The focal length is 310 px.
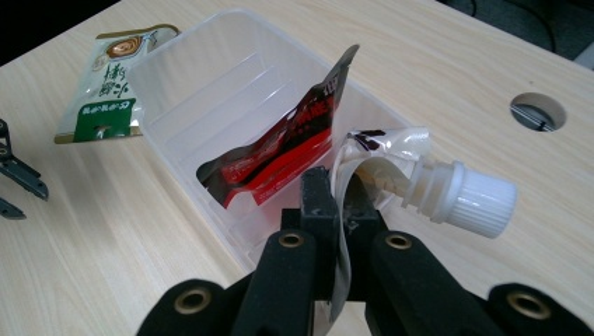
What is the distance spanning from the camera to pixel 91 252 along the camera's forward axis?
0.284 m

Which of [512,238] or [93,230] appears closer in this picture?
[512,238]

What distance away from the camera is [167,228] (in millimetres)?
287

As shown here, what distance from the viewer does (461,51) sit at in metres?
0.354

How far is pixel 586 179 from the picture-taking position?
267mm

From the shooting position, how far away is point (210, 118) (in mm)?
312

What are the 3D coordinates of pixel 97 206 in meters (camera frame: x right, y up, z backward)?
(-0.202, -0.039, -0.307)

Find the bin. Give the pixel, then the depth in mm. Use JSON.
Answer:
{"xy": [210, 63], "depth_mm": 311}

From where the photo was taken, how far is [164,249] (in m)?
0.277

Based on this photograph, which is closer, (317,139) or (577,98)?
(317,139)

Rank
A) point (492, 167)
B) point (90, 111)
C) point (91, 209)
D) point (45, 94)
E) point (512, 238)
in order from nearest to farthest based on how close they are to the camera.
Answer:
1. point (512, 238)
2. point (492, 167)
3. point (91, 209)
4. point (90, 111)
5. point (45, 94)

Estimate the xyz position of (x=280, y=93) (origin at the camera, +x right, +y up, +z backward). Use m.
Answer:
(-0.017, 0.079, -0.323)

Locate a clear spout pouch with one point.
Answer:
[392, 157]

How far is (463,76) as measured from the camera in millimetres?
336

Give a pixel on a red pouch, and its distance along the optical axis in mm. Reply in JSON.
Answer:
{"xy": [294, 133], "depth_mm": 199}

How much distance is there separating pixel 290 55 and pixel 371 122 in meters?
0.097

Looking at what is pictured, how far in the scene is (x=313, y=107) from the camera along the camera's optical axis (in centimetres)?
19.4

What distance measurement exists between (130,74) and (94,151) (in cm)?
12.7

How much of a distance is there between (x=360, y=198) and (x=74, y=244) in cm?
31.2

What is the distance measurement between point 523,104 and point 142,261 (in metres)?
0.417
